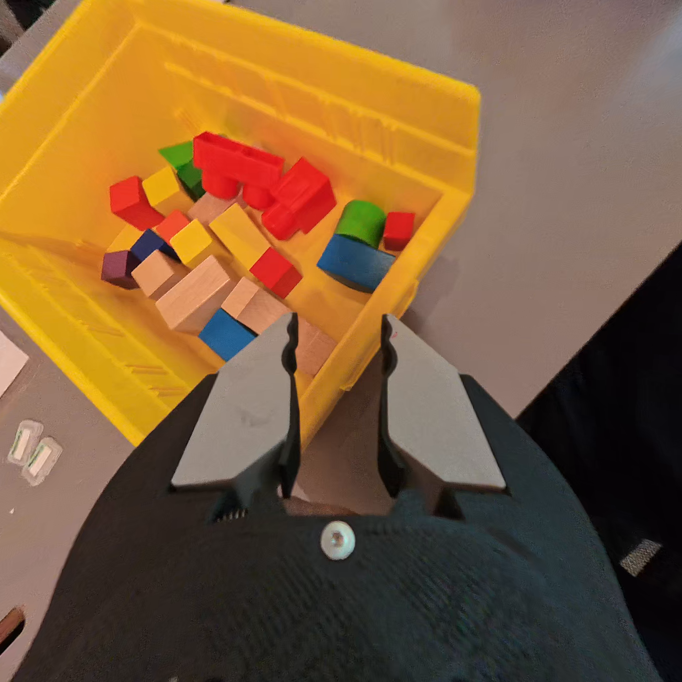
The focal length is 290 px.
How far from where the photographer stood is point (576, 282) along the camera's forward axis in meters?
0.198

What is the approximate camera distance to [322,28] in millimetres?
289

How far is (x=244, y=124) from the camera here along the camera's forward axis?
0.246 m

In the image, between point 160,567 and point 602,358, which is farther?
point 602,358

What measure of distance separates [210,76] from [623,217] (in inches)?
12.70

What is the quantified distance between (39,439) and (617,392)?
527mm

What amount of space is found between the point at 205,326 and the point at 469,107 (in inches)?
8.67

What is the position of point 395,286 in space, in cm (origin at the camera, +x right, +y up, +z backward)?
(3.2, 3.2, -16.9)

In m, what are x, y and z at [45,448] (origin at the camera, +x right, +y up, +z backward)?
(-0.263, -0.096, -0.255)

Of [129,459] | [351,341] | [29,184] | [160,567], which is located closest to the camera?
[160,567]

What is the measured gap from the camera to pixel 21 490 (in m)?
0.253

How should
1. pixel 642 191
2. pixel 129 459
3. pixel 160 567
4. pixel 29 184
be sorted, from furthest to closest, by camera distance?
pixel 29 184 → pixel 642 191 → pixel 129 459 → pixel 160 567

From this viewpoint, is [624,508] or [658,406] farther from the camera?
[624,508]

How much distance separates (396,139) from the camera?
167 millimetres

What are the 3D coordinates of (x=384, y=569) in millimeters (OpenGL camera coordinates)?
(7, -37, -46)

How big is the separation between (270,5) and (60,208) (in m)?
0.306

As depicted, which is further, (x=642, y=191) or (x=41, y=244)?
(x=41, y=244)

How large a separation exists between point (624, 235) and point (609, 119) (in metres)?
0.095

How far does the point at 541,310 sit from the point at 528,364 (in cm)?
4.0

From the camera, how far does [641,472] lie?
0.252 metres

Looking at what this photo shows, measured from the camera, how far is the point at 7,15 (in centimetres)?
172.5

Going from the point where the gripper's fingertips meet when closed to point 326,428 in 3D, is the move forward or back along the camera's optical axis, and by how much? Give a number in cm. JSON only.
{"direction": "forward", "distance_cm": 5.9}

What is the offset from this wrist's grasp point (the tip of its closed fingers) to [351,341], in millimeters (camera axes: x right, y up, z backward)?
(6, -15, -14)

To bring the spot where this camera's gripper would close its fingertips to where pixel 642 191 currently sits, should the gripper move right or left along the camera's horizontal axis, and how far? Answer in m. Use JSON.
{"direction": "right", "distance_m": 0.211}

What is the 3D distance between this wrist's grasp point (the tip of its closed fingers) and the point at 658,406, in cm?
27.8

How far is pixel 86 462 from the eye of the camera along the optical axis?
9.67 inches

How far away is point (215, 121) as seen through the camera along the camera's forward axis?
0.898 feet
